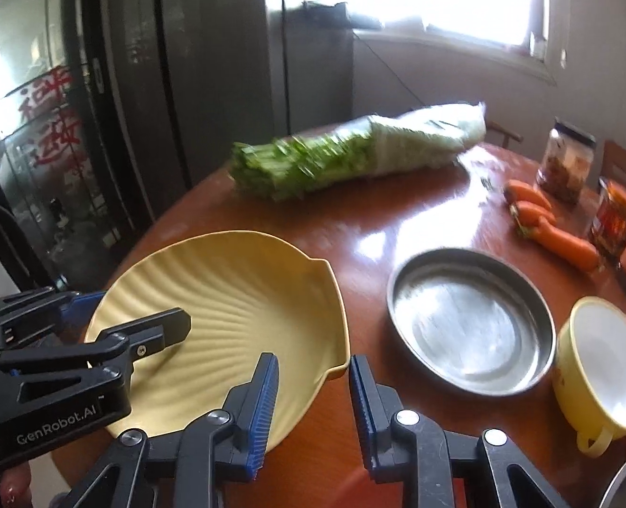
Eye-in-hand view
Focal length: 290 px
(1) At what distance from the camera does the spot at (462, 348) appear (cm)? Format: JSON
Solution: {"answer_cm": 18.0}
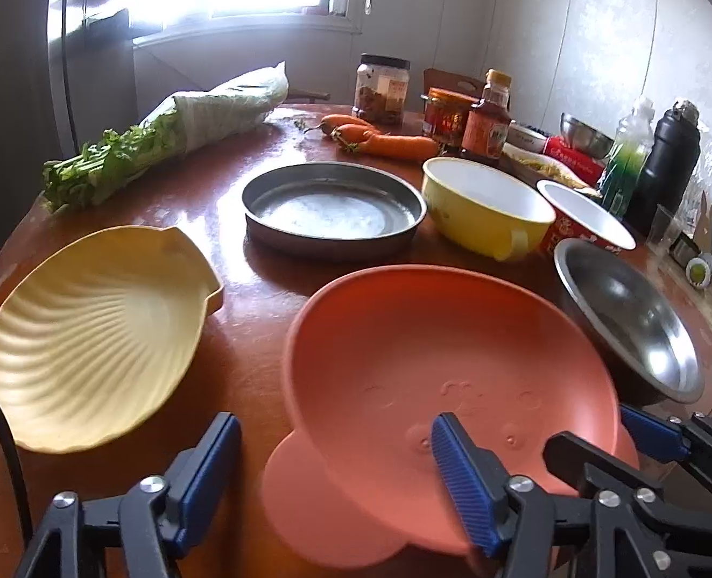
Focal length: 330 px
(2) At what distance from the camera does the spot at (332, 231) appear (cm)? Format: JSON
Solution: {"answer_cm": 23.7}
